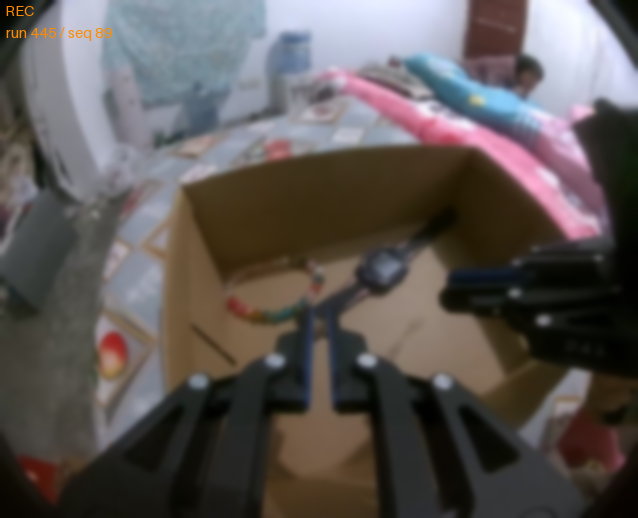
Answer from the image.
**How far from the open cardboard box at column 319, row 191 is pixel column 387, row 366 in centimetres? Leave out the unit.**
16.8

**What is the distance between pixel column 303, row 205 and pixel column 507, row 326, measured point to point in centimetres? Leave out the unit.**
25.4

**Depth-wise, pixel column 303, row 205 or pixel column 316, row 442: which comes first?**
pixel column 316, row 442

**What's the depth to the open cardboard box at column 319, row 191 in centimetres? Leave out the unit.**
21.3

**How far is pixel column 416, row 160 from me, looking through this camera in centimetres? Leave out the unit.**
21.5

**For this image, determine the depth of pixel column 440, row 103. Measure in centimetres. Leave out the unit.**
60.2

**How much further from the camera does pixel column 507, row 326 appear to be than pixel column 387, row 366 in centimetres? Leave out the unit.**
12.7

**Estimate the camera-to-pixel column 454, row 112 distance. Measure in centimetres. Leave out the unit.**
56.8

